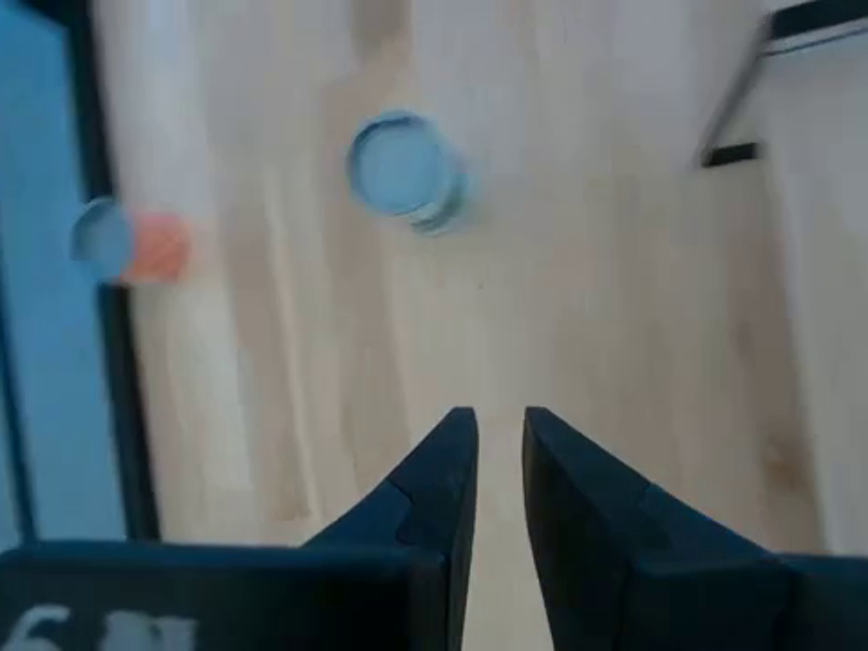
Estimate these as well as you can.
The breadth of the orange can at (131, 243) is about 5.9 cm.
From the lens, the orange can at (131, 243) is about 44.9 cm away.
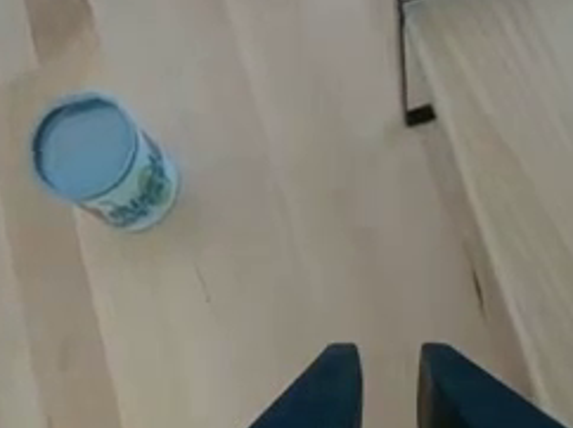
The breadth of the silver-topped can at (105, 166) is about 5.7 cm.
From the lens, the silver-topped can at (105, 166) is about 44.1 cm away.
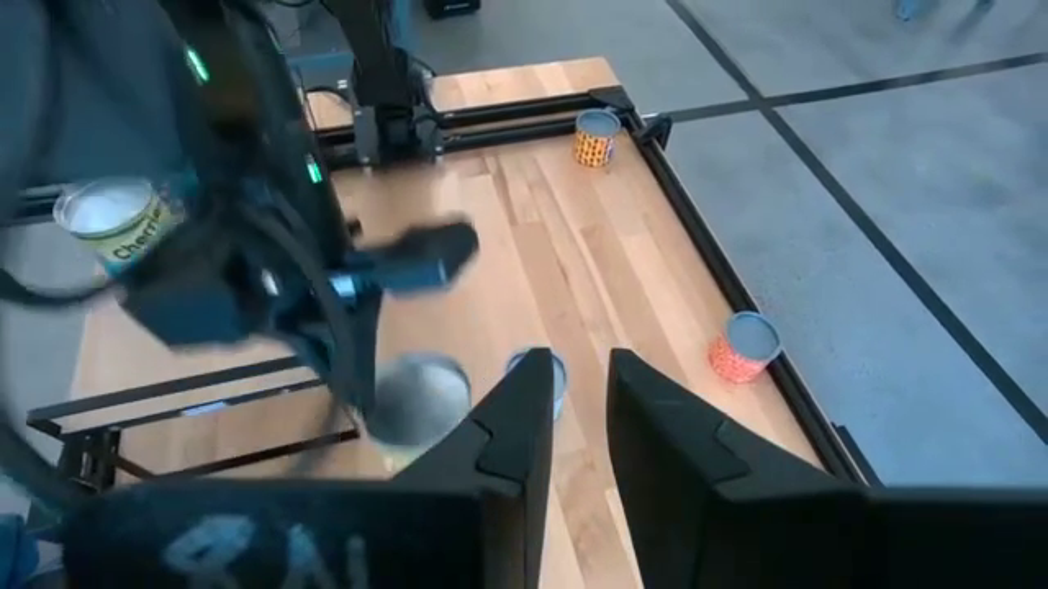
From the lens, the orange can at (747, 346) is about 58.8 cm away.
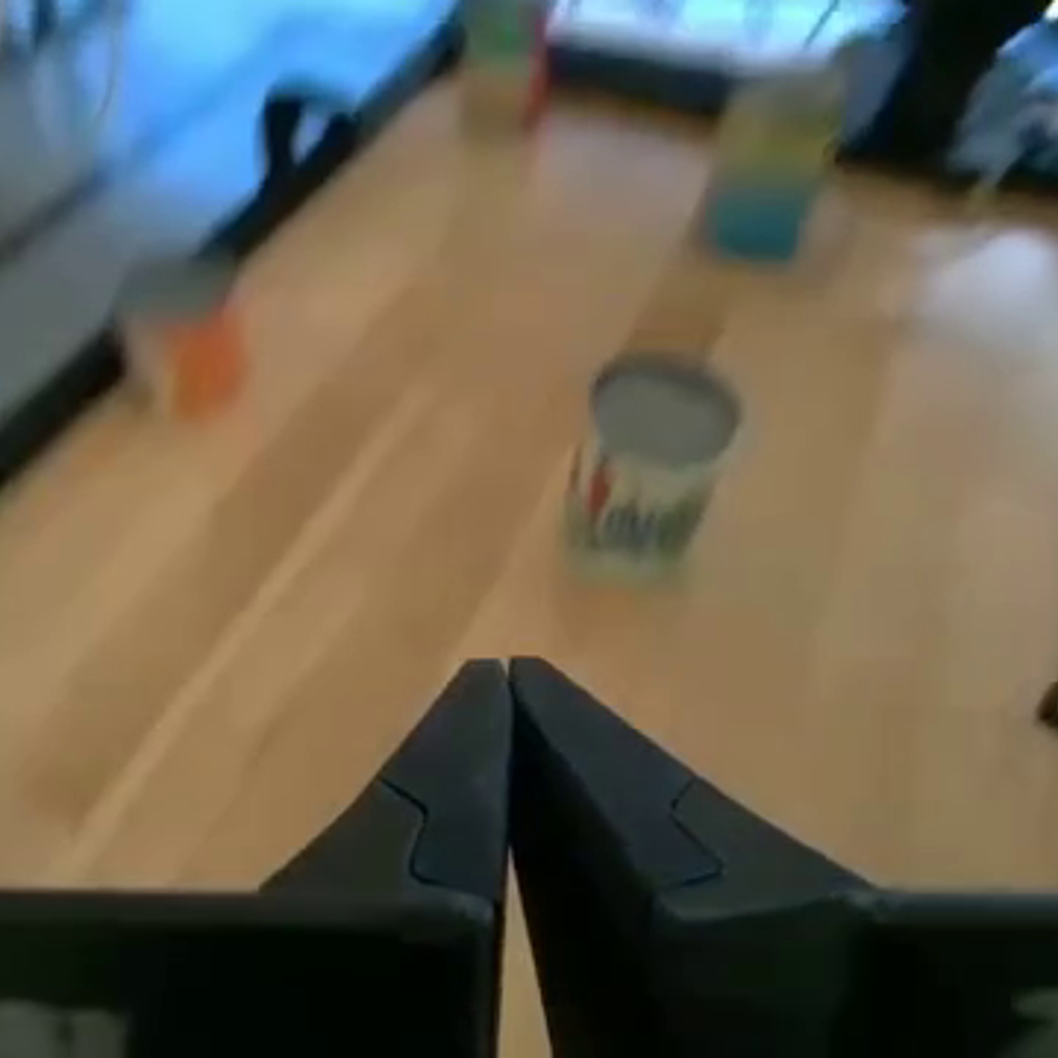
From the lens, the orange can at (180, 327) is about 47.6 cm away.
